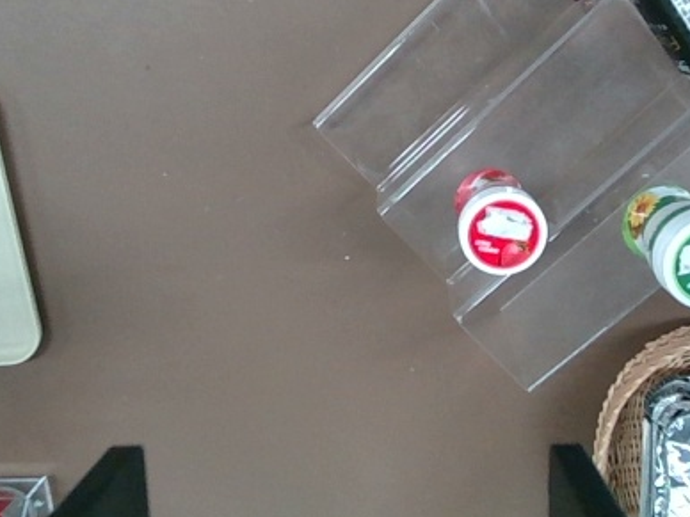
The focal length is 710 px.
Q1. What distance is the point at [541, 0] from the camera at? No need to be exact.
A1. 54 cm.

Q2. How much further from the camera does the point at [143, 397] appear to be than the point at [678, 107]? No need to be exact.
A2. 14 cm.

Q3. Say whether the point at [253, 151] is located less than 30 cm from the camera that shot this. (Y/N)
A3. N.

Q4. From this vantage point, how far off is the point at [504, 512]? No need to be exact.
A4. 69 cm.

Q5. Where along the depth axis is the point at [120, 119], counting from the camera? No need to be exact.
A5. 61 cm.

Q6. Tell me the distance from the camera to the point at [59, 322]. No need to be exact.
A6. 68 cm.

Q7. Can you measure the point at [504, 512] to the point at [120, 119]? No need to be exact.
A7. 51 cm.

